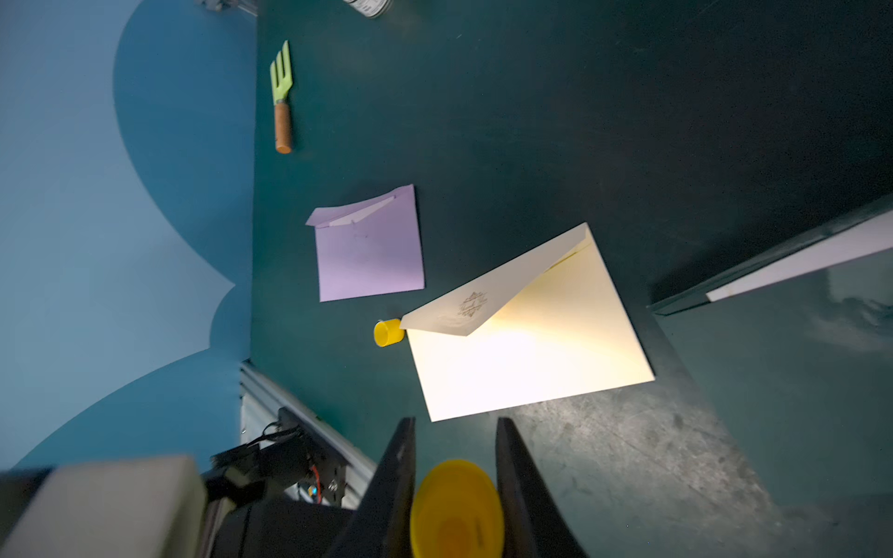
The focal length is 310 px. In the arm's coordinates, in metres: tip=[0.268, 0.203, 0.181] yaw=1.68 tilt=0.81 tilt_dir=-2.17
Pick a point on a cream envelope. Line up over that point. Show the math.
Cream envelope: at (531, 347)
Spot straight below the gripper: (463, 441)
Gap right in the picture ≈ -0.055 m (as if seen from straight overhead; perspective puts the point's pixel right of the landing spot)
Gap up in the picture ≈ -0.013 m (as if seen from straight overhead; perspective puts the point's pixel above the landing spot)
Picture right, in the arm's axes = (cos(yaw), sin(yaw)) = (cos(1.68), sin(1.68)) = (-0.109, 0.994)
Picture up, in the arm's axes = (-sin(yaw), cos(yaw)) = (-0.994, -0.109)
Move = gap right × picture right + gap up × picture up = -0.055 × (-0.109, 0.994) + (-0.013) × (-0.994, -0.109) = (0.019, -0.053) m
Goal = tip + move = (0.268, 0.203) + (0.019, -0.053) = (0.287, 0.150) m
Length of the move = √(0.019² + (-0.053)²) = 0.056 m
Lined up already (within 0.02 m)? 0.056 ≥ 0.02, so no
